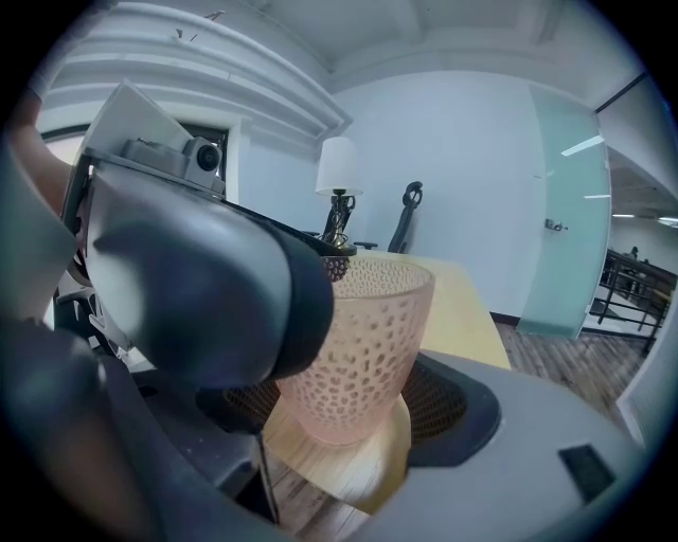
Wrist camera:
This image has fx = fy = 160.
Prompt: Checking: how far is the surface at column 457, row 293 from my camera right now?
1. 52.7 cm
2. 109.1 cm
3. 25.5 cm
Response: 3

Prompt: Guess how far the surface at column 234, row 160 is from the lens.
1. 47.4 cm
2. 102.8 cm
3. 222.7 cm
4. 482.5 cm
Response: 2

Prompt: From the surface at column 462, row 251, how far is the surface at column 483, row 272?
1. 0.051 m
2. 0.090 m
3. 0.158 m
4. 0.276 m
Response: 4

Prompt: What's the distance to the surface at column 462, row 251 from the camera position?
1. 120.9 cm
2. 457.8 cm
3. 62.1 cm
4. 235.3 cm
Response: 1

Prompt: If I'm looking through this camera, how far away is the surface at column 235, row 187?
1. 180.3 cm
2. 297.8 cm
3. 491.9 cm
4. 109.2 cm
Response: 4

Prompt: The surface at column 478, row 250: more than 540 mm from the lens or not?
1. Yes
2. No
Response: 1

